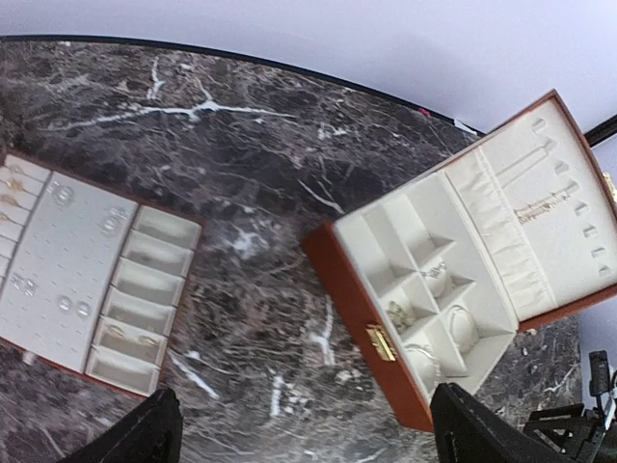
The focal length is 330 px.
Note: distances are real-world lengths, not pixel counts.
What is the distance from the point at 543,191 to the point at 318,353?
296mm

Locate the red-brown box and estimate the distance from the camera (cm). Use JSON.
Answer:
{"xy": [362, 310], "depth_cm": 28.4}

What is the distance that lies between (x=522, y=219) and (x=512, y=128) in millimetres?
102

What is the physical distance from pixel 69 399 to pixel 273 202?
10.51 inches

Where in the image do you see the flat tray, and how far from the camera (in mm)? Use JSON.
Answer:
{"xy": [68, 251], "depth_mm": 220}

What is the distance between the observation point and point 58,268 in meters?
0.213

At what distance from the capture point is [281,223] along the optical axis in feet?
1.078

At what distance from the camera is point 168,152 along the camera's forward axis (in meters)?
0.304

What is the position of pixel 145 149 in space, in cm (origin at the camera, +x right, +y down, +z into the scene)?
(-15.3, -8.3, 29.6)

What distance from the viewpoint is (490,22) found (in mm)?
336

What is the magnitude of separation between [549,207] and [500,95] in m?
0.291

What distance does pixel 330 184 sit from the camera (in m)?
0.368

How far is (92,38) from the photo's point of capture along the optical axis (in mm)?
308

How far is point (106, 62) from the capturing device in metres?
0.305

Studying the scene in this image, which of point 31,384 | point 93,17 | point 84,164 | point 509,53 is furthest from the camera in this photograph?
point 509,53

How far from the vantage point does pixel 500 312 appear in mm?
342

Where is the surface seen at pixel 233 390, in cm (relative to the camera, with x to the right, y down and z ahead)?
(-5.7, 13.5, 25.9)

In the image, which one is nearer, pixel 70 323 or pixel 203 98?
pixel 70 323
